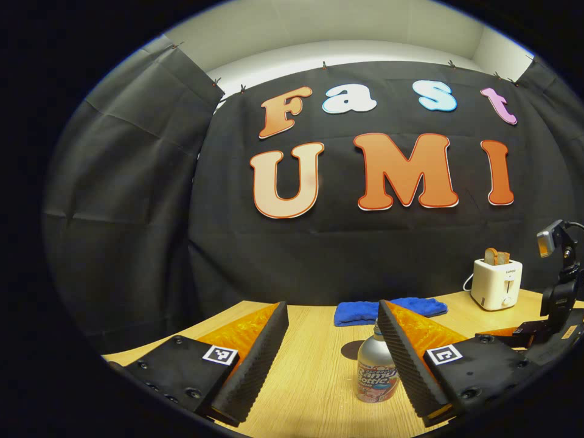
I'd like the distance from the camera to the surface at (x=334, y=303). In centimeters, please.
59.8

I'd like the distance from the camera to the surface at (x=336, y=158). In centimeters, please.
63.1

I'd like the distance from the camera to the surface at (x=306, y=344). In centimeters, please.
36.0

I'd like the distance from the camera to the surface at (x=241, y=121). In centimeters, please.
89.9

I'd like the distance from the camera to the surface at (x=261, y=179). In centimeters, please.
72.5

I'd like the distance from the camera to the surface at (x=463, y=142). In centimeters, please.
47.1

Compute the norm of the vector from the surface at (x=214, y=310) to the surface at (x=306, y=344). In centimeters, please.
53.1

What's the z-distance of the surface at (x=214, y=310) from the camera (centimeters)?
71.6

